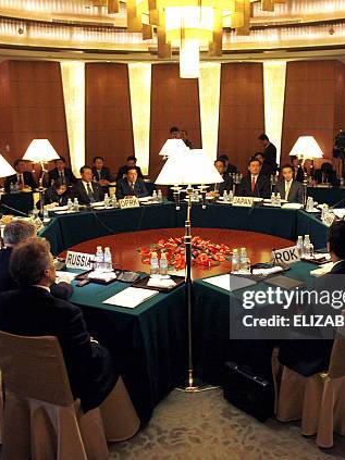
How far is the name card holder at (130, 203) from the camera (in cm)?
679.7
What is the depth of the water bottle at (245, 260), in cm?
384.4
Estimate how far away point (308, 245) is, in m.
4.17
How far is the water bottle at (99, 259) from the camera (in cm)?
387.6
